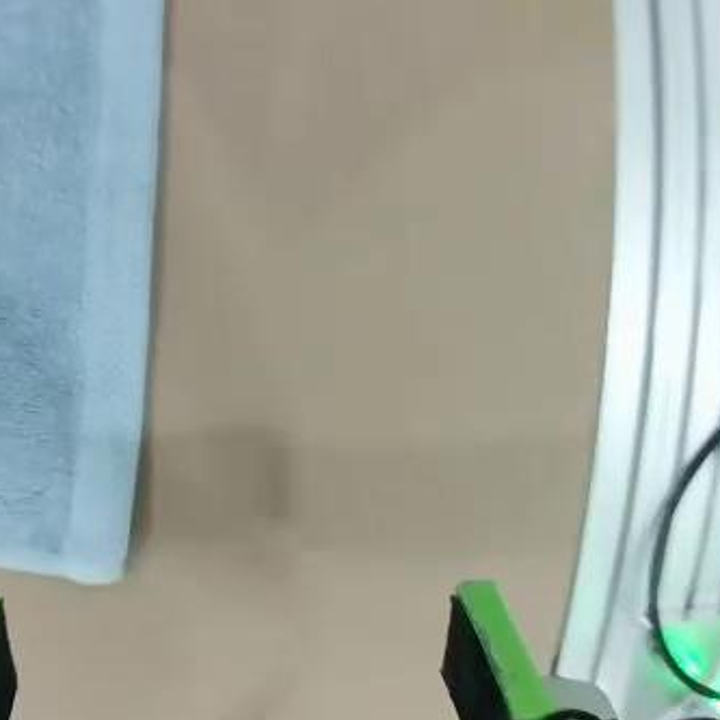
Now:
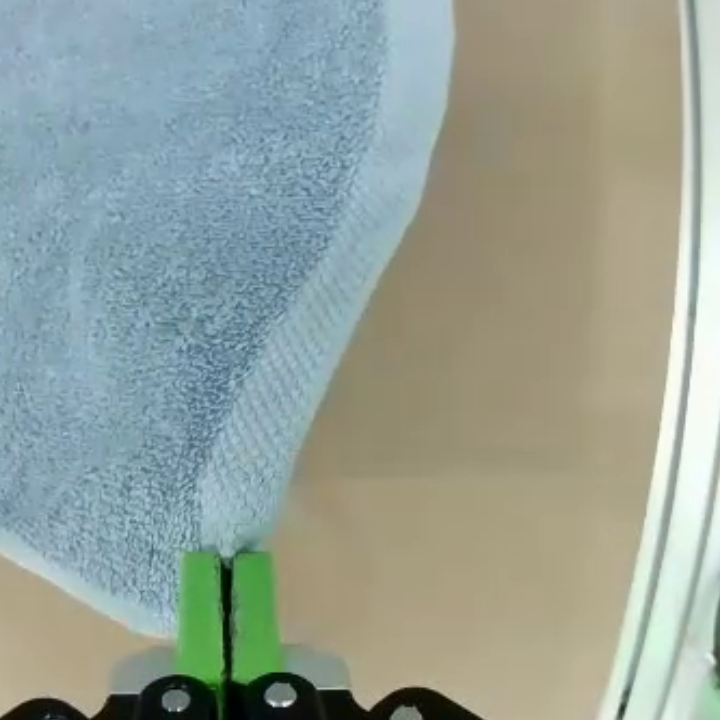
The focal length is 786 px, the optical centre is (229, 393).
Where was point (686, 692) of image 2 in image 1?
[620, 659]
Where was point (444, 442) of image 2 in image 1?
[343, 389]
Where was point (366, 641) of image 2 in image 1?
[261, 639]
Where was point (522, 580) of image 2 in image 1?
[446, 554]
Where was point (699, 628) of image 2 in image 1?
[630, 589]
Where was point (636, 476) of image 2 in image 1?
[578, 422]
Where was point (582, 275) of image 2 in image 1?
[505, 180]
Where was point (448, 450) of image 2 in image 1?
[349, 400]
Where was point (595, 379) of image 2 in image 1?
[525, 306]
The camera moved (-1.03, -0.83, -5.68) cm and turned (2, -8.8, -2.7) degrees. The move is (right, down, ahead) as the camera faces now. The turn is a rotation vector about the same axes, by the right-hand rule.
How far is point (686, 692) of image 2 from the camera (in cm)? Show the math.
In image 1: (620, 659)
Lens distortion: too large to triangulate
Estimated depth ≈ 42.2 cm
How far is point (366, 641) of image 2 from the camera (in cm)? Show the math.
In image 1: (261, 639)
Lens distortion: too large to triangulate
Estimated depth ≈ 28.8 cm
